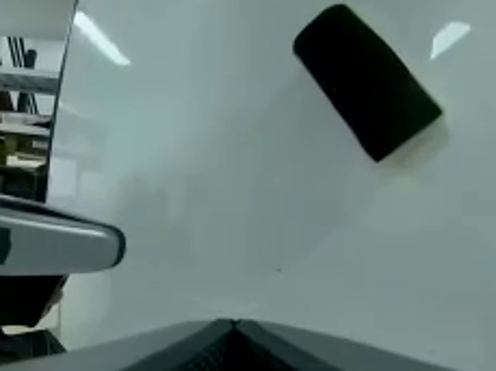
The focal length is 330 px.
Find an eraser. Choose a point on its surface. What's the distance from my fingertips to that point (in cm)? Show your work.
Where the fingertips would meet: pixel (218, 309), depth: about 10.7 cm
Eraser: pixel (367, 83), depth: about 21.8 cm
Ahead = object depth - fingertip depth = 21.8 - 10.7 = 11.1 cm
Right of the fingertips: about 9.7 cm
Down from the fingertips: about -10.4 cm
Straight-line distance = sqrt(ahead^2 + right^2 + down^2) = sqrt(11.1^2 + 9.7^2 + (-10.4)^2) = 18.0 cm
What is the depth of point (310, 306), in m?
0.23
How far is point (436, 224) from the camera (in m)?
0.19
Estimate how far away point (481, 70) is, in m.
0.18
